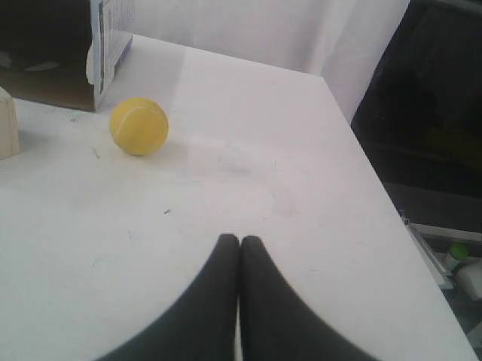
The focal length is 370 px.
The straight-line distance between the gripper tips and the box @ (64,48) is 0.370 m.
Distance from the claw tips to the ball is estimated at 0.284 m.
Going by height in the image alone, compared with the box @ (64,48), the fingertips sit lower.
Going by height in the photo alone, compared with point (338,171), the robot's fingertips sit lower.
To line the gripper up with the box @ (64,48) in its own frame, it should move 0.183 m left and 0.049 m up.
